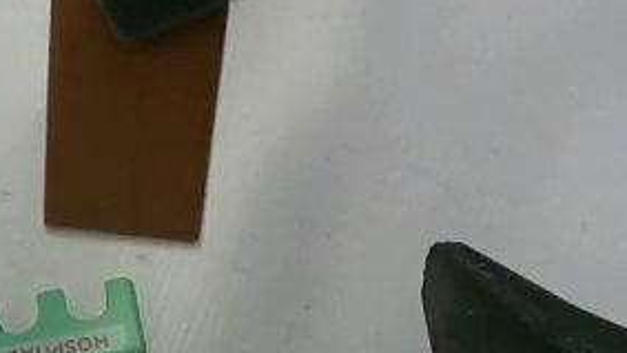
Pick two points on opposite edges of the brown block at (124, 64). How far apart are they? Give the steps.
Actual size ≈ 2.9 cm
Endpoints: (48, 61), (219, 68)
Size in the image = √((219 - 48)² + (68 - 61)²) = 171 px
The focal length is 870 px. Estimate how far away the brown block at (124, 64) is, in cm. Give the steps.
Distance = focal length · actual size / size in the image = 870 · 2.9 / 171 = 14.8 cm
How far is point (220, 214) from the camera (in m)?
0.371
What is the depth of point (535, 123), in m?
0.409
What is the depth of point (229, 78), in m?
0.412
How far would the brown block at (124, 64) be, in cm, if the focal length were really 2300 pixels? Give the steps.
Distance = focal length · actual size / size in the image = 2300 · 2.9 / 171 = 39.0 cm
